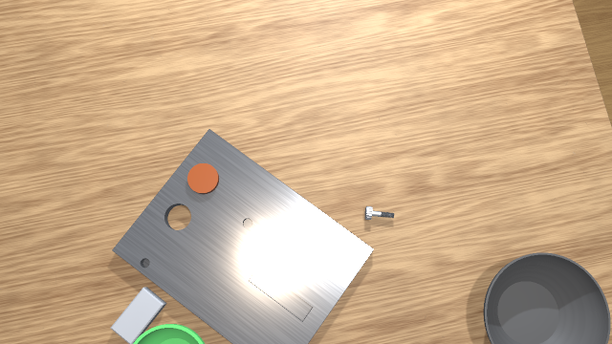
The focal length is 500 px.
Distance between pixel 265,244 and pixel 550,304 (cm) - 30.7 cm
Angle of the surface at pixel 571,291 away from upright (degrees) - 40°
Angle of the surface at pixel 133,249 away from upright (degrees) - 90°
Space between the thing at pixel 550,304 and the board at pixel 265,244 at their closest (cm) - 11.7 cm
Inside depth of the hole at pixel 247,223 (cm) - 0.7 cm
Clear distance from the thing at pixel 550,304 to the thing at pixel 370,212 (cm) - 11.5 cm
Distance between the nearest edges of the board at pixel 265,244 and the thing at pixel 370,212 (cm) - 2.1 cm
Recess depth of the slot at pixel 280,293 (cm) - 0.7 cm
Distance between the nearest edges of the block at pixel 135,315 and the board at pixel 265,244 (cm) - 1.0 cm
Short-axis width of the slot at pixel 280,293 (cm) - 1.8 cm
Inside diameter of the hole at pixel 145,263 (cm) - 1.0 cm
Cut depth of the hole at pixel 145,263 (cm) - 1.0 cm
